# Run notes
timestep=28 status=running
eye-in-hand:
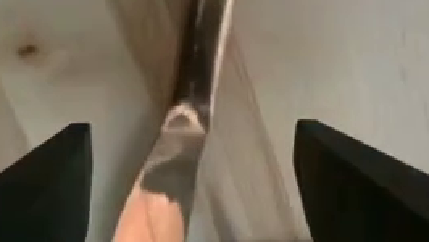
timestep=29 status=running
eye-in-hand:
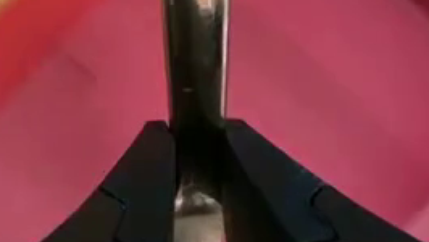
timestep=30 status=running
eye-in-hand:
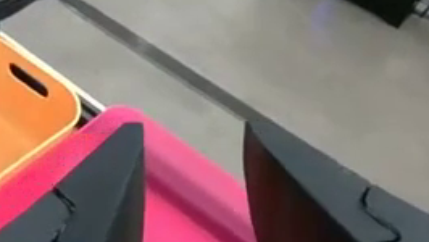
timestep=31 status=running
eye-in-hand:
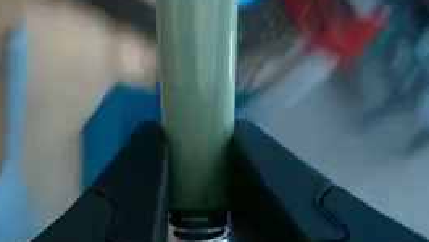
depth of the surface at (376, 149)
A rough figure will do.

140 inches

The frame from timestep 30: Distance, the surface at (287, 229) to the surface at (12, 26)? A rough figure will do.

79 inches

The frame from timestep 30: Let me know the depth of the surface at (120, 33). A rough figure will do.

80 inches

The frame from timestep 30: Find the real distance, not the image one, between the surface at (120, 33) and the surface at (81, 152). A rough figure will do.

66 inches

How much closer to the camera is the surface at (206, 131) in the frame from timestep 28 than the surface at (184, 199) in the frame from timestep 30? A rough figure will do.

12 inches

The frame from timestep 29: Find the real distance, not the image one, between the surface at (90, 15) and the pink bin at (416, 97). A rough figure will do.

6 inches

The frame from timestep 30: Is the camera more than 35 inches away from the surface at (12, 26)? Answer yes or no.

yes

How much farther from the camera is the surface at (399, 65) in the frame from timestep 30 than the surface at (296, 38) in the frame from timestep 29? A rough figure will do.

85 inches

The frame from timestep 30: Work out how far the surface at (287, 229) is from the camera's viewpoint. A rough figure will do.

3 inches

